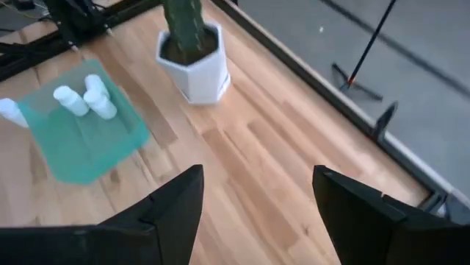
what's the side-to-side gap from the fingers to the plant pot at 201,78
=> Probably 0.087 m left.
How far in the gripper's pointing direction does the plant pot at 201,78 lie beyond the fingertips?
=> About 0.382 m.
